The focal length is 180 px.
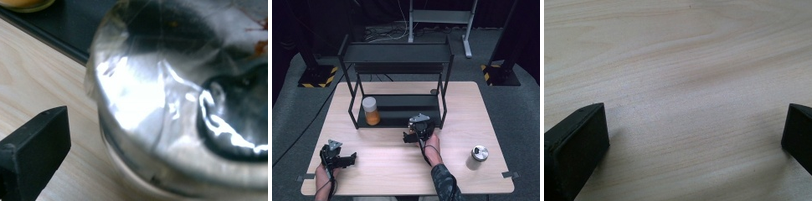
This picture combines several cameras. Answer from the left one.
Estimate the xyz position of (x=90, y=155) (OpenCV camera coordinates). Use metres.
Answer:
(-0.031, 0.039, 0.131)

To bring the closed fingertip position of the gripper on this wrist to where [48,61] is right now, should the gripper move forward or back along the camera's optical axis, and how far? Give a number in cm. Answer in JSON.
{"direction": "forward", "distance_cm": 5.9}

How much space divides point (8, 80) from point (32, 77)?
20mm

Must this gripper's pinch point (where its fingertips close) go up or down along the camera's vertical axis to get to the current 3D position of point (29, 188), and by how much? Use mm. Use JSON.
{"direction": "down", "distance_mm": 23}

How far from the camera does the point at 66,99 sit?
0.15 m

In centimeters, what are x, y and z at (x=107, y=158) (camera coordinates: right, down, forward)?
(-1.9, 4.1, 13.0)

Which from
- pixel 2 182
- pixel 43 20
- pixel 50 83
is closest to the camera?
pixel 2 182

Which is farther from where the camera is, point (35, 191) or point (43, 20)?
point (43, 20)

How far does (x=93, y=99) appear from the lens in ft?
0.50

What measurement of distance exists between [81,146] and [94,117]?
0.02 m

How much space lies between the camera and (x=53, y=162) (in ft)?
0.24

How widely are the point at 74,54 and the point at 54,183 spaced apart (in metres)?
0.10

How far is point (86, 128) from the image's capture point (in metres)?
0.14

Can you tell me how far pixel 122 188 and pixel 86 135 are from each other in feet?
0.15

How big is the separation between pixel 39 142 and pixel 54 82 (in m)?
0.11

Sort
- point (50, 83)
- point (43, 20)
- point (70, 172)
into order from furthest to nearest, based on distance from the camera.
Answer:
point (43, 20)
point (50, 83)
point (70, 172)

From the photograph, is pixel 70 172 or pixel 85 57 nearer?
pixel 70 172

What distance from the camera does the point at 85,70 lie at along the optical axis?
16.5cm

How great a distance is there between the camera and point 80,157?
0.13 metres

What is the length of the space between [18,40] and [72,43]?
6.1cm

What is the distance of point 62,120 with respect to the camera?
0.255 ft

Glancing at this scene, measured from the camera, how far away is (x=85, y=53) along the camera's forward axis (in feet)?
0.53

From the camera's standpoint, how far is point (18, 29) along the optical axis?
190 millimetres

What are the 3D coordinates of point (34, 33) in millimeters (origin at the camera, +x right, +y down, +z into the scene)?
(-94, -64, 176)

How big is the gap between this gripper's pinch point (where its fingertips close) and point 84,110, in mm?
64

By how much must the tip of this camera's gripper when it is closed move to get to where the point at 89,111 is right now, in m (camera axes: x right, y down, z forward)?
(-0.049, 0.003, 0.035)

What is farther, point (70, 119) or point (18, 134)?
point (70, 119)
